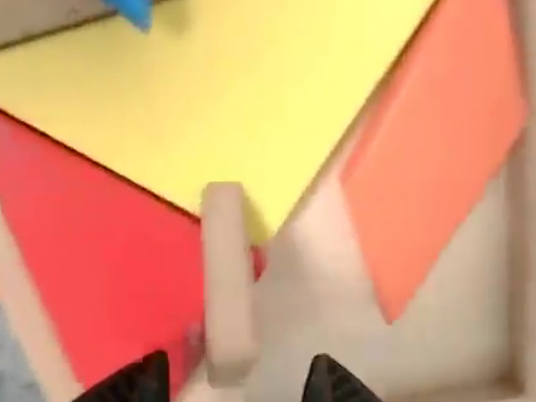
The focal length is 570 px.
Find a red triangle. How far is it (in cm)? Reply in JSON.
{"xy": [91, 232], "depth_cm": 11.9}
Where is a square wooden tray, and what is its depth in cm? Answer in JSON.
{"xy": [534, 296], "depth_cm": 13.0}
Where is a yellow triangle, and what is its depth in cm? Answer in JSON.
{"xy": [216, 82], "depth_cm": 10.6}
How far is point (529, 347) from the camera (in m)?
0.136
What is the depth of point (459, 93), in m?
0.108
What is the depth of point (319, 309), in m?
0.135
